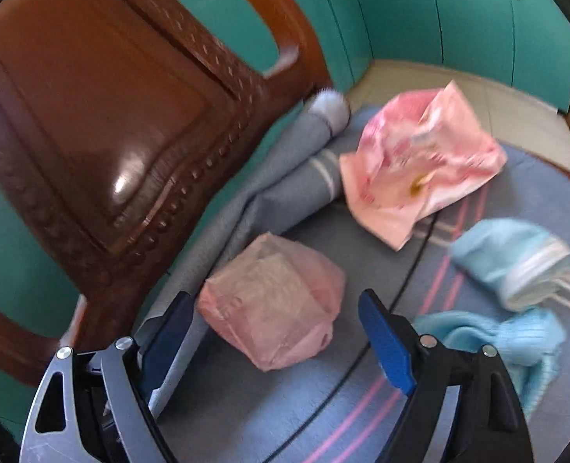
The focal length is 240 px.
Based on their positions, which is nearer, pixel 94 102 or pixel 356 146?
pixel 94 102

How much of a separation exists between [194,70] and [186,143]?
0.173 feet

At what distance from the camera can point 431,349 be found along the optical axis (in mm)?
66

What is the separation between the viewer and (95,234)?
0.347 feet

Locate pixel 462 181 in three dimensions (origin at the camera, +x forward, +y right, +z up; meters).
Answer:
(0.132, 0.125, 0.034)

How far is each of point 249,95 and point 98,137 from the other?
0.111m

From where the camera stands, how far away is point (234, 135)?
15.8 cm

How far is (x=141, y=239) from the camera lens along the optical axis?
5.02 inches

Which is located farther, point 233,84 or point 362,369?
point 233,84

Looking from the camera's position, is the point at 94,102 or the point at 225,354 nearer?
the point at 94,102

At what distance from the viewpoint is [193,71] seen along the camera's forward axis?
0.125 metres

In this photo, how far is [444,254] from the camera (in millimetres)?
141

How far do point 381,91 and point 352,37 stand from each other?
1.022 feet

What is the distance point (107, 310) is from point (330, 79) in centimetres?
28.7

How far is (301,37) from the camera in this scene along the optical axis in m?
0.177

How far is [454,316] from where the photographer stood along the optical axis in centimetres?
11.0

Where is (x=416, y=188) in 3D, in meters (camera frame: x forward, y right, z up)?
(0.149, 0.093, 0.030)

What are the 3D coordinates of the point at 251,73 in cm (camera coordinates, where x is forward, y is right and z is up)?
(15.3, -2.5, 12.1)

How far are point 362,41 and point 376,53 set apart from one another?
0.553ft

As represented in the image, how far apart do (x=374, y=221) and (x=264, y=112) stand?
11.7 centimetres

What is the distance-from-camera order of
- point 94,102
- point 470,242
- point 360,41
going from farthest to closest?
point 360,41, point 470,242, point 94,102

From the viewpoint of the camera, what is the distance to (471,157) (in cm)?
12.6

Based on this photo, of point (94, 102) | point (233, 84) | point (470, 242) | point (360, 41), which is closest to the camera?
point (94, 102)
